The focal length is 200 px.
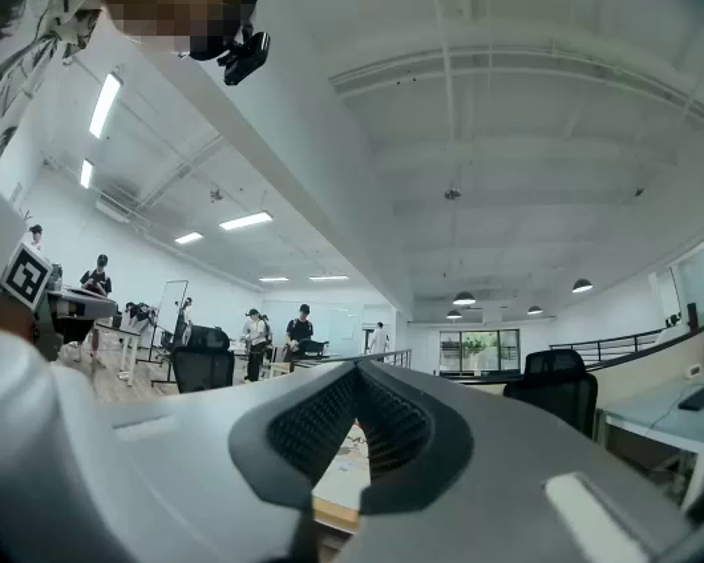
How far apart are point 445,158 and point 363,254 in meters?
1.72

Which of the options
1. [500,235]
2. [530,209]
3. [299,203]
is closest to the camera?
[299,203]

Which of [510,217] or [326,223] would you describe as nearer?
[326,223]

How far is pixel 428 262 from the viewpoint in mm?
4638

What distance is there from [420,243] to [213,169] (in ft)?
13.54

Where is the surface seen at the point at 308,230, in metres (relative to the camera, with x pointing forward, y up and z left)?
(4.028, 1.052, 0.898)

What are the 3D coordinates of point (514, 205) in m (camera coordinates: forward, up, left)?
(2.673, 1.255, -2.753)

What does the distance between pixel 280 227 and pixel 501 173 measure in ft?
13.40

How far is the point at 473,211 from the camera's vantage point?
3.02 metres

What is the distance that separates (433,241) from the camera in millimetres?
3955

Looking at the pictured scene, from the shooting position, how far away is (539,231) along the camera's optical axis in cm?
303.1

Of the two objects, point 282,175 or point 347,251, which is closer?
point 282,175

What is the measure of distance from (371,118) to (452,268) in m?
3.99

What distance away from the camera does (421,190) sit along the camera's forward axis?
283.9 centimetres

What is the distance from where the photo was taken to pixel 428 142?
2.08 meters

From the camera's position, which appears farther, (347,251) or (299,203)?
(347,251)

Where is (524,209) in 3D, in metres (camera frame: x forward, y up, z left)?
(2.676, 1.209, -2.973)

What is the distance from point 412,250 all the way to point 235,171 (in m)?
3.75

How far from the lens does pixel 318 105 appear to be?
131.1 centimetres

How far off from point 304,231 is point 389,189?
2.00 m

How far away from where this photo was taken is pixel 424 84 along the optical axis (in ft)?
4.60

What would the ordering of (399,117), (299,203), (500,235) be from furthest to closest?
(500,235) → (399,117) → (299,203)

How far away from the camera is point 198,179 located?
9.058ft
